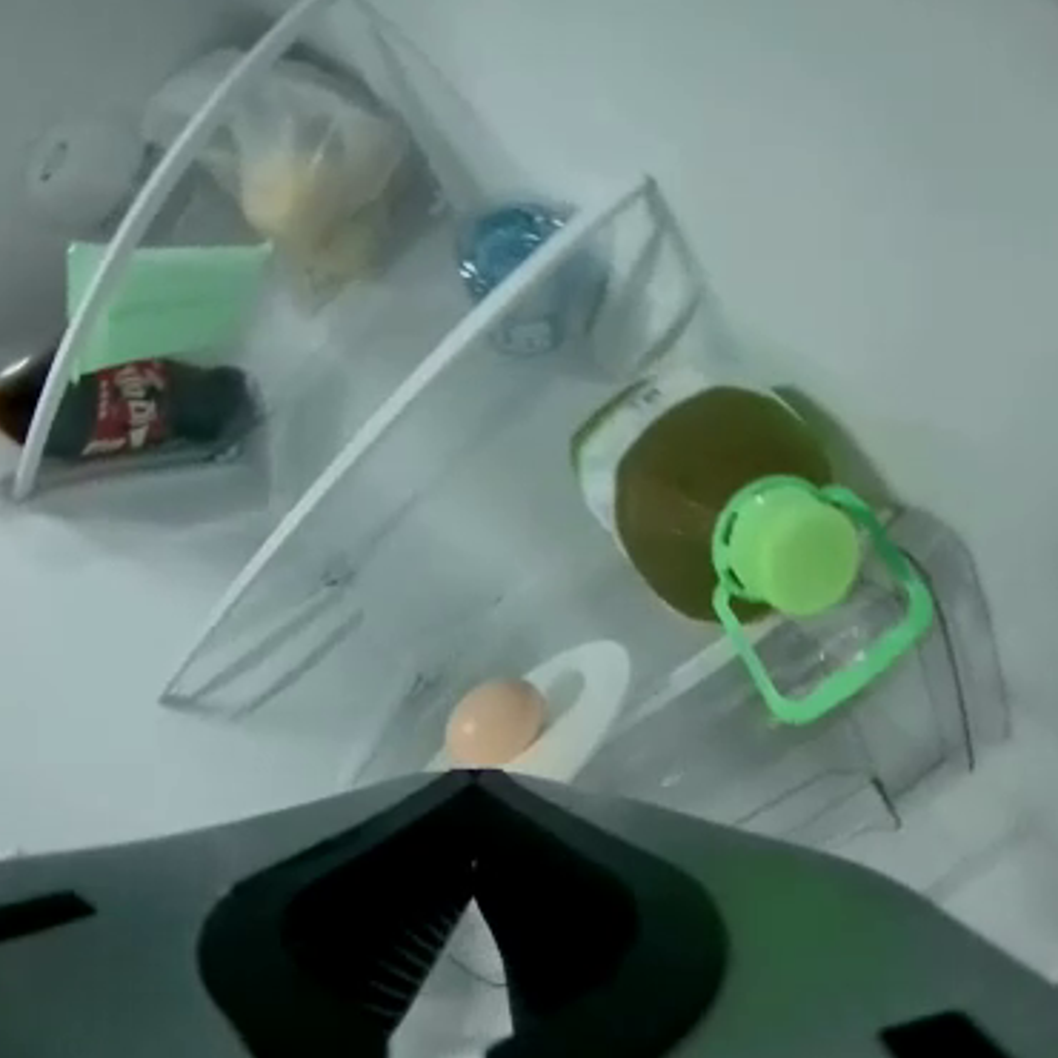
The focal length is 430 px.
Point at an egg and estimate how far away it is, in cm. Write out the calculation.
Pixel: (496, 719)
Edge pixels: (447, 724), (544, 724)
Size in the image = 544 - 447 = 97 px
Actual size ≈ 5.1 cm
Distance from the camera = focal length * actual size / size in the image = 430 * 5.1 / 97 = 22.6 cm
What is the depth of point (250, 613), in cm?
37.0
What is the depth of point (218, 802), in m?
0.247
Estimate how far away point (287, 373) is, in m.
0.445
